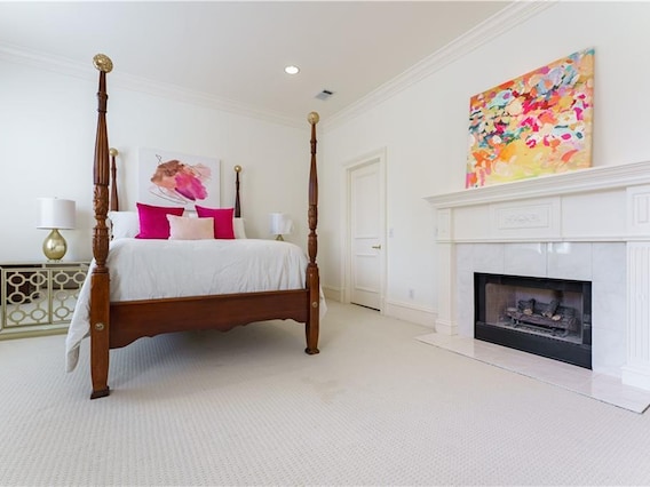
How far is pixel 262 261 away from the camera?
91.3 inches

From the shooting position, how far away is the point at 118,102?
12.2ft

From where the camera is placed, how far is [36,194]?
10.7 feet

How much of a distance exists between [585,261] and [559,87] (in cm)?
125

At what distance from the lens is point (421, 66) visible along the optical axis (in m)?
3.38

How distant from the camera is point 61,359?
2.33m

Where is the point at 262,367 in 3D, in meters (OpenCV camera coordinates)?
(-0.43, 0.86, 2.22)

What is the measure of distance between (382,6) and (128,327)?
116 inches

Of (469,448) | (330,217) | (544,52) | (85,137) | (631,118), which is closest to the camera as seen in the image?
(469,448)

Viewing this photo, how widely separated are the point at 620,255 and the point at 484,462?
169cm

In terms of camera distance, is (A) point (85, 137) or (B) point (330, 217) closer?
(A) point (85, 137)

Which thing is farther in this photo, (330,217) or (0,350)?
(330,217)

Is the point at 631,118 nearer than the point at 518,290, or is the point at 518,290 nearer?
the point at 631,118

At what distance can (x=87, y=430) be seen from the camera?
1416 millimetres

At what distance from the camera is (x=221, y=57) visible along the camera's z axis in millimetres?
3312

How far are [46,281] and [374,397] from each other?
3156mm

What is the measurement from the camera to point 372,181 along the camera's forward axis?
4.37 meters

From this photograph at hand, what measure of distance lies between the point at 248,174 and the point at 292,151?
810 millimetres

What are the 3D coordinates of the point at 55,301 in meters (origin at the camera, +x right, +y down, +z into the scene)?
(-2.70, 0.58, 3.18)

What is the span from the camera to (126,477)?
1.13 meters

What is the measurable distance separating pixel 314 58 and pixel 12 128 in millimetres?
3108

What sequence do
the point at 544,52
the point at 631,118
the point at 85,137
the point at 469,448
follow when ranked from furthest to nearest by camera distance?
the point at 85,137 > the point at 544,52 > the point at 631,118 > the point at 469,448

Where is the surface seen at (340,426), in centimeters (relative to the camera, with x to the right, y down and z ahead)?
(7, 84, 147)
